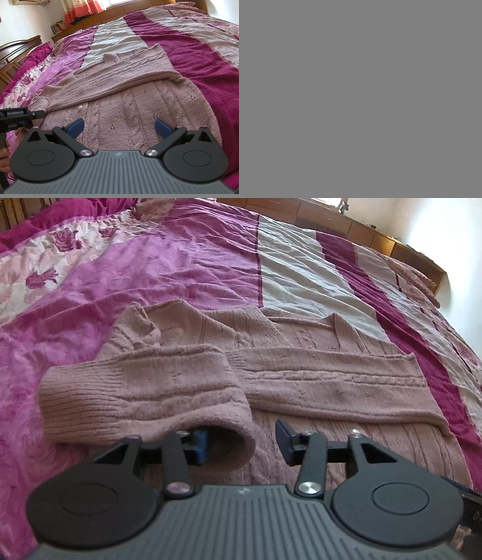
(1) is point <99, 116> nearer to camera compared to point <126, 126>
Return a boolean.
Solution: false
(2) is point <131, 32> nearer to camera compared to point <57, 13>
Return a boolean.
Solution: true
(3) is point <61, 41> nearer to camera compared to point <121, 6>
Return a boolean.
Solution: true
